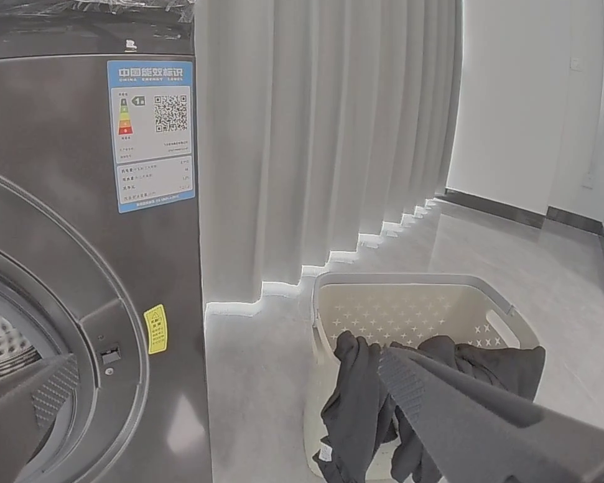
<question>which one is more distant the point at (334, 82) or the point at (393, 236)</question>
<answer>the point at (393, 236)</answer>
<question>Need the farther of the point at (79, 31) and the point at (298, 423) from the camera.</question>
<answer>the point at (298, 423)</answer>
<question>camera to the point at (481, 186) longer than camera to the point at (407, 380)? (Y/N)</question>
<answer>Y</answer>
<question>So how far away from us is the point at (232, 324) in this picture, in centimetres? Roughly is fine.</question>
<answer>100 centimeters</answer>
